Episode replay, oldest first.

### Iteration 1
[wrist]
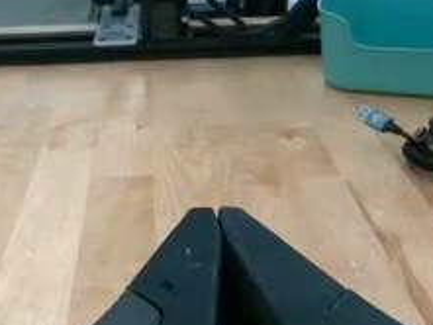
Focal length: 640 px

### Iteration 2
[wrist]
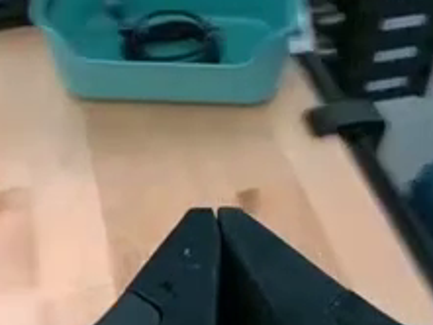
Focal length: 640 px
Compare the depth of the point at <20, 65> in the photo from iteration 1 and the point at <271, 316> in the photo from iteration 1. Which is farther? The point at <20, 65> in the photo from iteration 1
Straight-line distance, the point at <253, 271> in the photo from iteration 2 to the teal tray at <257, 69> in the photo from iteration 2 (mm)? 401 millimetres
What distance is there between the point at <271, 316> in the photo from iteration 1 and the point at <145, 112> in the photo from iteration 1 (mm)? 530 millimetres
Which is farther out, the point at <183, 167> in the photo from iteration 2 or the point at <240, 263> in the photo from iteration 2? The point at <183, 167> in the photo from iteration 2
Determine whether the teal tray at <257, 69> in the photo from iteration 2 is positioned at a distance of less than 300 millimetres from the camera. No
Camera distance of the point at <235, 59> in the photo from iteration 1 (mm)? 731 millimetres
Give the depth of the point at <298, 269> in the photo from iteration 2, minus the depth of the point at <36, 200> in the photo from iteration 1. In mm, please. -364 millimetres
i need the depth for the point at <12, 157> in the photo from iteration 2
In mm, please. 471 millimetres
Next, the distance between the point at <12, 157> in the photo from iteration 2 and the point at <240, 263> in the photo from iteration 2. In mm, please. 417 millimetres
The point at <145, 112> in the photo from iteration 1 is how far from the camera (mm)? 593 millimetres
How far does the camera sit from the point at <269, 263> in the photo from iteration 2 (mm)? 84 millimetres
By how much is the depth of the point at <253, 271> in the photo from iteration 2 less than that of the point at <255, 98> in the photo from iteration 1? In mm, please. 543 millimetres
